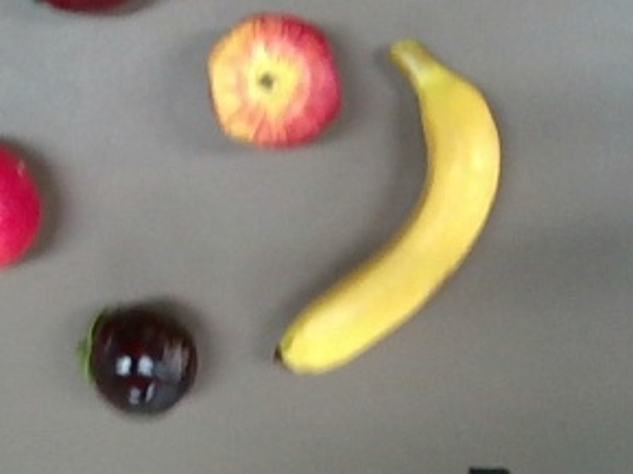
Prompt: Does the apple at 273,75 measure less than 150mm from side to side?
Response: Yes

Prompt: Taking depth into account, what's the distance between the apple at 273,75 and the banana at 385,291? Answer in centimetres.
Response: About 13.2cm

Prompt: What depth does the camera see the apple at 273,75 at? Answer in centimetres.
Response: About 41.6cm

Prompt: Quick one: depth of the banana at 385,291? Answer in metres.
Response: About 0.455m

